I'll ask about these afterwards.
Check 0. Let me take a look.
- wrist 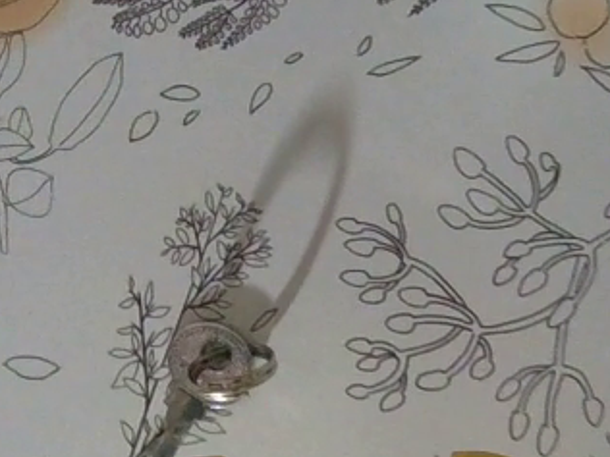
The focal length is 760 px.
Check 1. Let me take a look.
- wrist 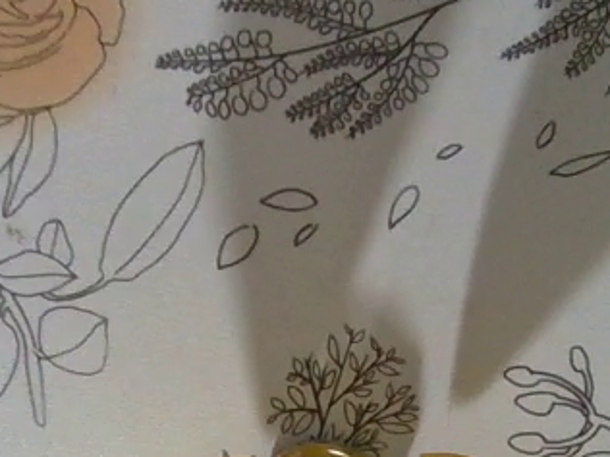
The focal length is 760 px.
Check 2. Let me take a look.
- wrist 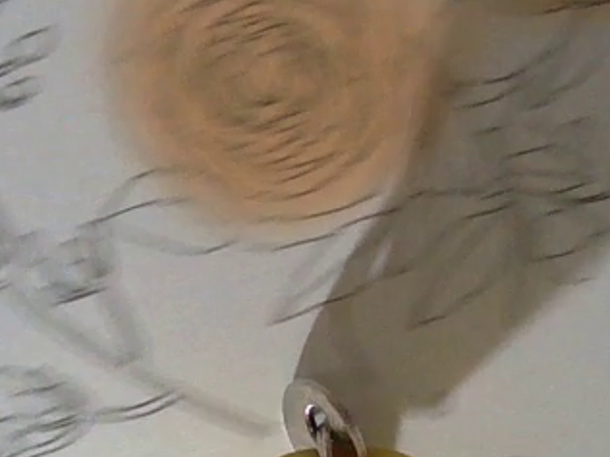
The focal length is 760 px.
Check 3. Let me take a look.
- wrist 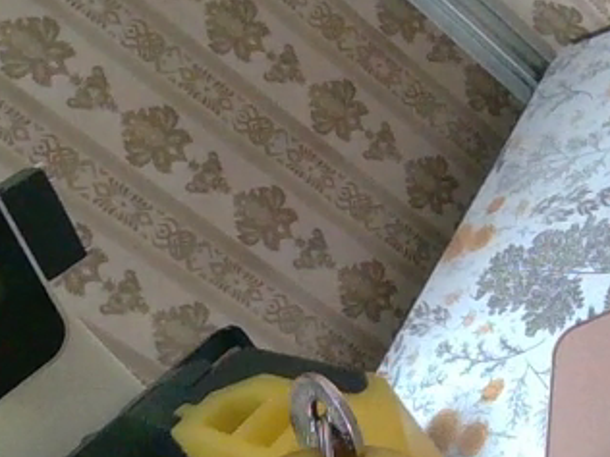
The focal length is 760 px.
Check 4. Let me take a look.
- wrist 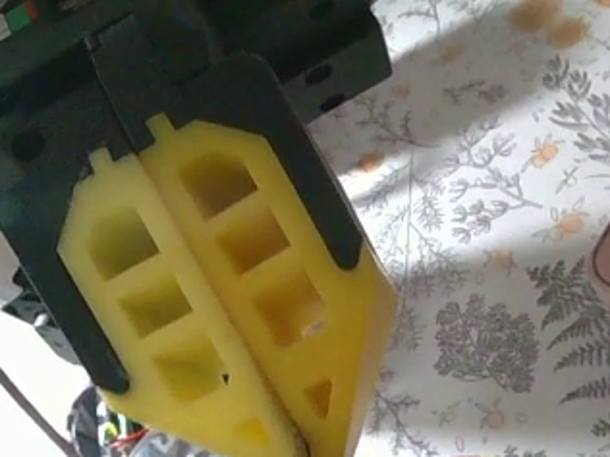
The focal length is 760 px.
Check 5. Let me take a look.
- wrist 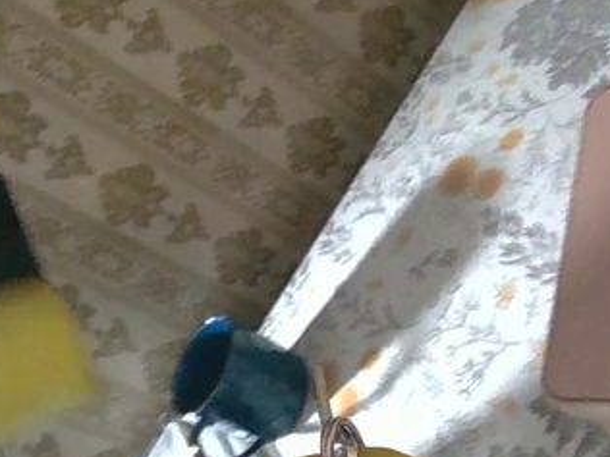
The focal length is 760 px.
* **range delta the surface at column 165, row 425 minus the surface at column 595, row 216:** 46.4 centimeters.
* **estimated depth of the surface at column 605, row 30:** 55.4 centimeters.
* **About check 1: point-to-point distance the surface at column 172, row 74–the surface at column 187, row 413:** 4.3 centimeters.
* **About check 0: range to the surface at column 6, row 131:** 13.7 centimeters.
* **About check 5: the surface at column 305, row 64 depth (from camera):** 78.0 centimeters.
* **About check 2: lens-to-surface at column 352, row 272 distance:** 9.4 centimeters.
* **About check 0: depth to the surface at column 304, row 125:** 13.2 centimeters.
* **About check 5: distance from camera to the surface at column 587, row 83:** 54.2 centimeters.
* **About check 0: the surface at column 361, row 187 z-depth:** 13.1 centimeters.
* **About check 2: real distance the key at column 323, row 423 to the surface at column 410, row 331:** 1.6 centimeters.
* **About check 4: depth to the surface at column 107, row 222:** 12.5 centimeters.
